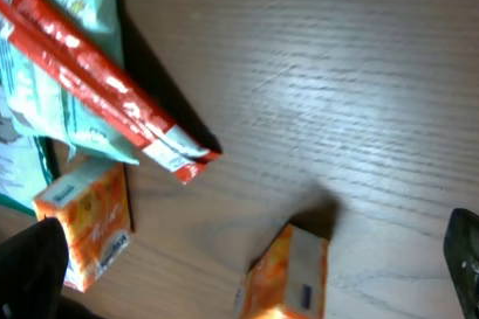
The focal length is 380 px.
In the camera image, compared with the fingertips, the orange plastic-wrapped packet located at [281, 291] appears lower.
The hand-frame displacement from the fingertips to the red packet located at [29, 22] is 9.8 centimetres to the left, 3.6 centimetres up and 9.7 centimetres forward.
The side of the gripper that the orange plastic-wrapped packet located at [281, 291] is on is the right.
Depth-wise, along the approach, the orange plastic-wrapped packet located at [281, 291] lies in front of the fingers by 5.6 centimetres.
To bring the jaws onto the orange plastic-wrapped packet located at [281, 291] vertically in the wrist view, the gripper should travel 8.3 centimetres down.
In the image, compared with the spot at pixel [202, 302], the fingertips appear higher.
